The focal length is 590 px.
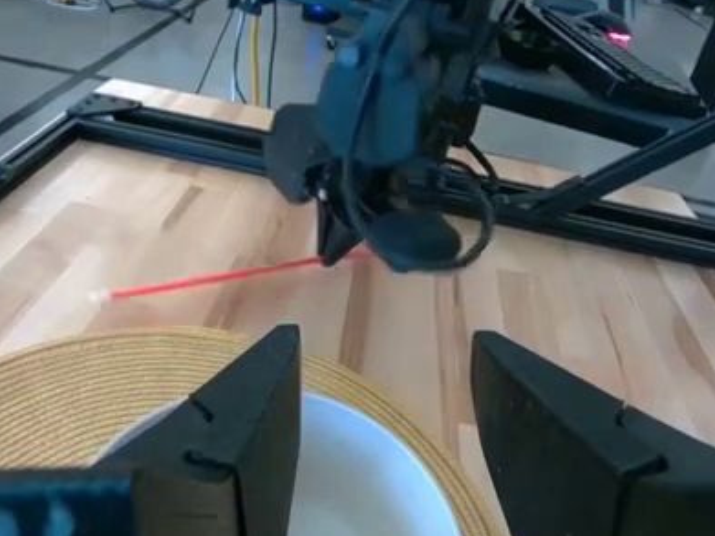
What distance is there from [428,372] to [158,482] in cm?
39.9

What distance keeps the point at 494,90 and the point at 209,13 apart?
11.844 ft

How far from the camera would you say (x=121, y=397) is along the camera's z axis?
1.183 ft

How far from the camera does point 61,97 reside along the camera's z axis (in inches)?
101.29

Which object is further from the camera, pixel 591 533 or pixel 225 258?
pixel 225 258

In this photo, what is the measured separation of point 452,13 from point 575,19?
0.803 meters

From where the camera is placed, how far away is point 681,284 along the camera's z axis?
0.591 metres

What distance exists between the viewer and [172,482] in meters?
0.045

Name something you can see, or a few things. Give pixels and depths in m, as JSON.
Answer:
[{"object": "red straw", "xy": [214, 278], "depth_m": 0.471}]

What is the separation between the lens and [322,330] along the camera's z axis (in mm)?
447

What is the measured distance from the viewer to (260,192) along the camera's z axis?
59.1cm

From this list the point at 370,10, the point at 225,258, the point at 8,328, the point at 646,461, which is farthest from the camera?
the point at 225,258

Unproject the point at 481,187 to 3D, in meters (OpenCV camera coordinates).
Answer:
(0.136, -0.089, 0.654)

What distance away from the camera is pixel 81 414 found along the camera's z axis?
13.60 inches

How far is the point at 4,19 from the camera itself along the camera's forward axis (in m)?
3.206

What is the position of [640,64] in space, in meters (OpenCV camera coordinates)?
(0.432, -0.310, 0.902)

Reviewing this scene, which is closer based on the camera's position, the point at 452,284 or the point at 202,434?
the point at 202,434

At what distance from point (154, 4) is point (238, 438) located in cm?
402.2
